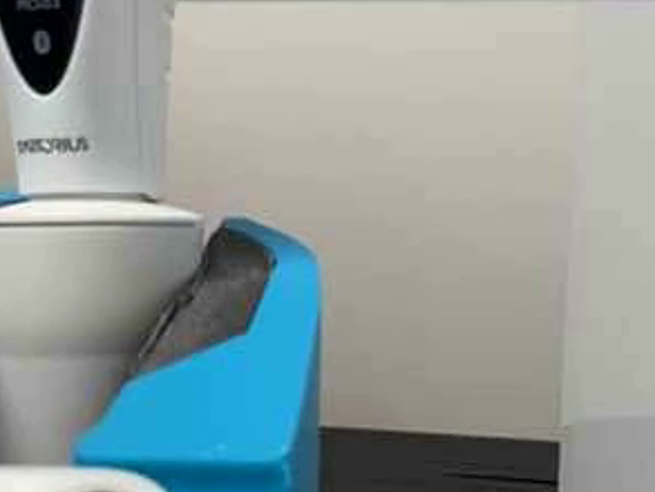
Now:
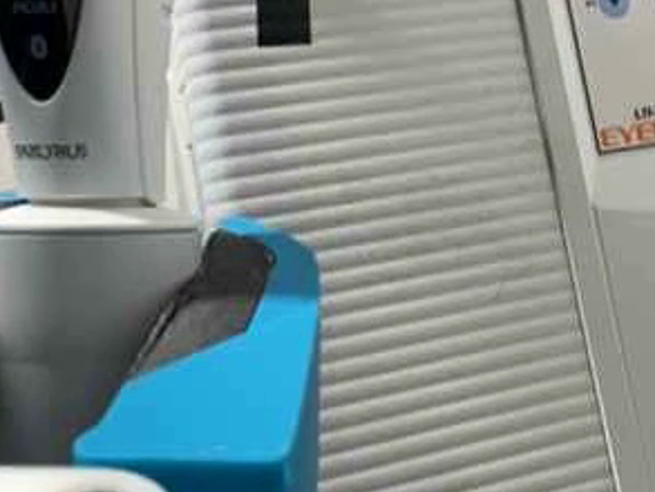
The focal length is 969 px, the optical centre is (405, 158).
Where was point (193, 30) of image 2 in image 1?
out of view
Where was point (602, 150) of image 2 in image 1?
out of view
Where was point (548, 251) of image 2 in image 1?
out of view
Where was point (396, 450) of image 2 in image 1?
out of view
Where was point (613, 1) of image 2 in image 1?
out of view
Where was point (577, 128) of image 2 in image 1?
out of view
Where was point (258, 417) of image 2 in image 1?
on the gripper
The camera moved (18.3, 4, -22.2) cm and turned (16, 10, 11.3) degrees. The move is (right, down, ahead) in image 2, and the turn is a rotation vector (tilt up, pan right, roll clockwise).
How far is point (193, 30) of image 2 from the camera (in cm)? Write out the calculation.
Same point in image 1: out of view, so can't triangulate
Estimated depth ≈ 33.9 cm
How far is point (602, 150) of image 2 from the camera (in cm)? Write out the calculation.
Same point in image 1: out of view, so can't triangulate
Estimated depth ≈ 36.7 cm
